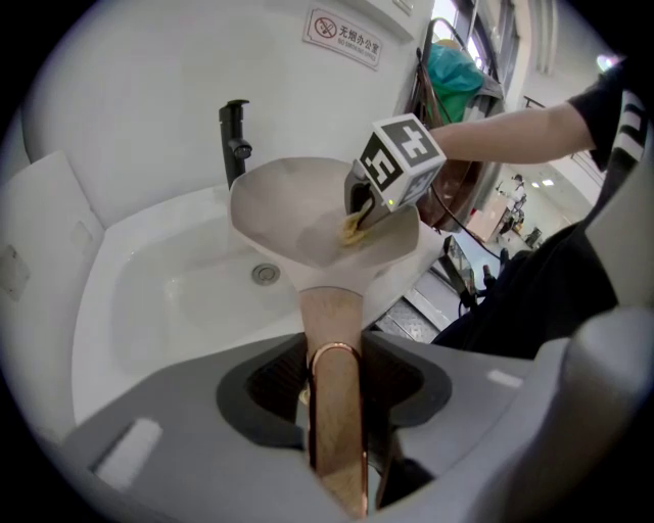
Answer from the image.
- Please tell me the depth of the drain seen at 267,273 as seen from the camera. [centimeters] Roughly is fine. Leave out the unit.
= 32
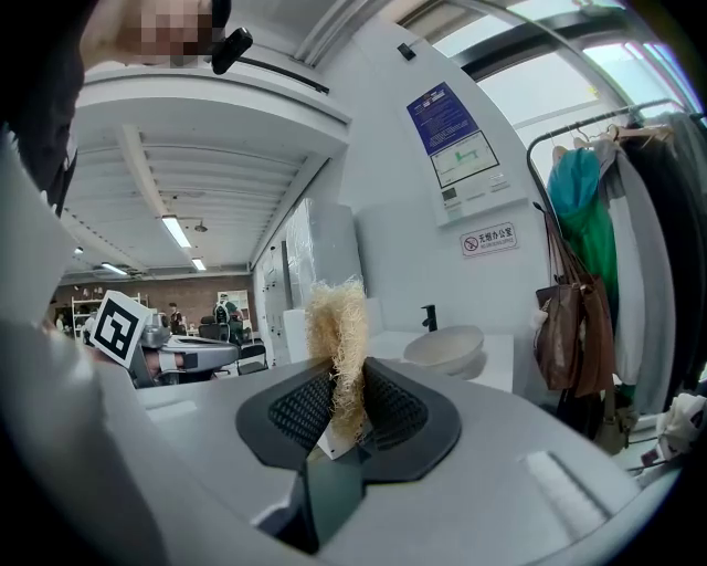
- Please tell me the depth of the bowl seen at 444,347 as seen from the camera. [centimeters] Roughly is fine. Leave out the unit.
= 63
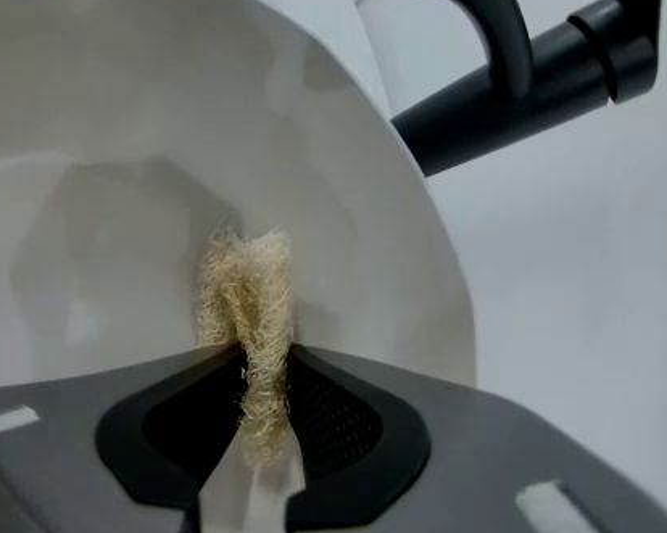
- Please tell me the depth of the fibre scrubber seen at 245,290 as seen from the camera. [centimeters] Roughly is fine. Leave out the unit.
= 10
